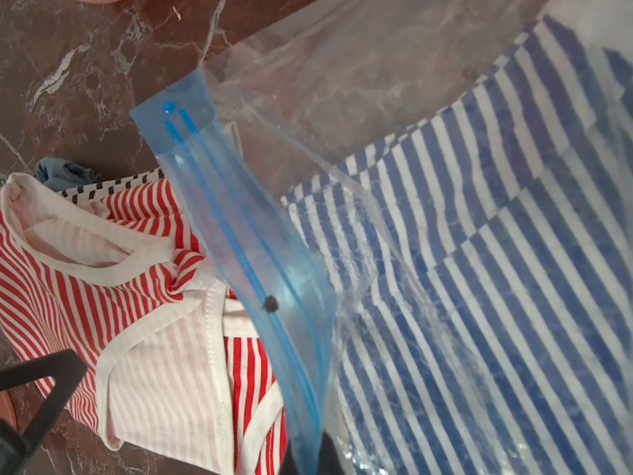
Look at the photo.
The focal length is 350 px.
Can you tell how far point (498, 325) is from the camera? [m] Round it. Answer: 0.15 m.
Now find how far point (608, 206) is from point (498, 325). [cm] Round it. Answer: 6 cm.
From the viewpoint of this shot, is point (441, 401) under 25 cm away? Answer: Yes.
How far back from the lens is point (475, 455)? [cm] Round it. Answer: 15 cm.
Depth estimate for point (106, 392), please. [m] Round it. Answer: 0.26 m.
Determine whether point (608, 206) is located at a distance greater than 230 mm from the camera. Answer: No.
